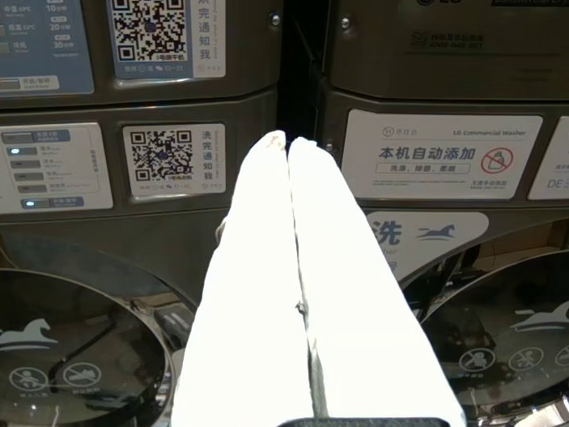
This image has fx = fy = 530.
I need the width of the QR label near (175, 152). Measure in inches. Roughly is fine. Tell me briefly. 4 in wide.
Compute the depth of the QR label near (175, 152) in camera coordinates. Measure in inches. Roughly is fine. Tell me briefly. Maybe 22 in.
